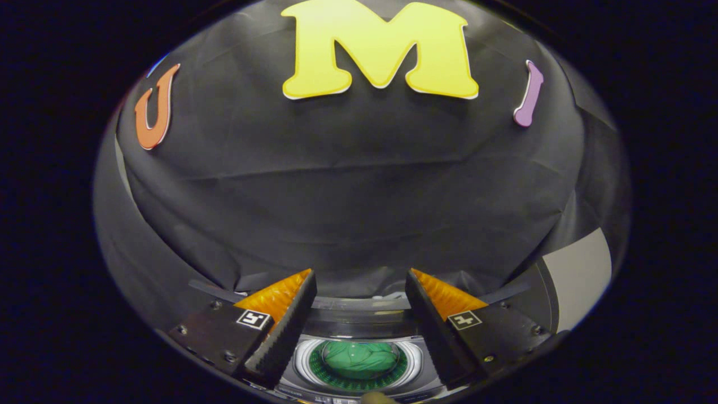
depth separation point (x=402, y=184) to point (x=456, y=254) = 12 in
point (x=256, y=84) or point (x=480, y=188) in front = point (x=256, y=84)
measured depth of point (x=313, y=137) = 12 in
distance camera to point (x=334, y=250) = 25 in
point (x=277, y=254) distance to camera = 25 in
